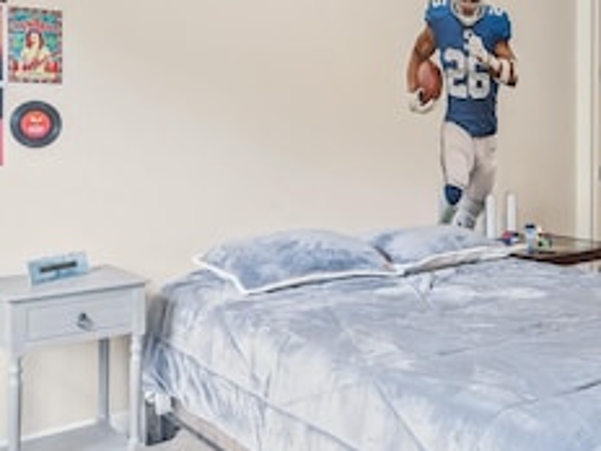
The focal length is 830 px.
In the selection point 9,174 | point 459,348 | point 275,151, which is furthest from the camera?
point 275,151

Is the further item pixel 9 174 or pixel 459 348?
pixel 9 174

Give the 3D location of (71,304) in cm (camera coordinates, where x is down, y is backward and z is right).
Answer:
(23, -266, -69)

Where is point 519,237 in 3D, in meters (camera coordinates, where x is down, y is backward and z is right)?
(0.05, -4.20, 1.12)

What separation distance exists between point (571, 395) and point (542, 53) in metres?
2.98

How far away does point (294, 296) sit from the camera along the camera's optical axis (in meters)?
2.91

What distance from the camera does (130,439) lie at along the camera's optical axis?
2808mm

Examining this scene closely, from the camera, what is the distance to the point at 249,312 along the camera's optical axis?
2756 mm

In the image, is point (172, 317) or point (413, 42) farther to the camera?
point (413, 42)

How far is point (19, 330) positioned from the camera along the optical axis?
102 inches

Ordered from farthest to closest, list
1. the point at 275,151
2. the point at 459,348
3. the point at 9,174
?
the point at 275,151, the point at 9,174, the point at 459,348

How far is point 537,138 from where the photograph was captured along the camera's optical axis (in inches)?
176

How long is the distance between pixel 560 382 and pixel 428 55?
7.79 ft

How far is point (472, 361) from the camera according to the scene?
2.15 m

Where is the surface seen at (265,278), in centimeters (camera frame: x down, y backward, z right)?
(17, -297, -11)

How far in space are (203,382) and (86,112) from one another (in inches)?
40.7

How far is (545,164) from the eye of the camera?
4516mm

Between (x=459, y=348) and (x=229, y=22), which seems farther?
(x=229, y=22)

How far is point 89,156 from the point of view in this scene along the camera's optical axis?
3.05 m

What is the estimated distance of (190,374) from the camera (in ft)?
9.45

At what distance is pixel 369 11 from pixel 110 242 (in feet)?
5.16

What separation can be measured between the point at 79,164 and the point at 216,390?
0.95m

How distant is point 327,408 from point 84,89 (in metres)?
1.50
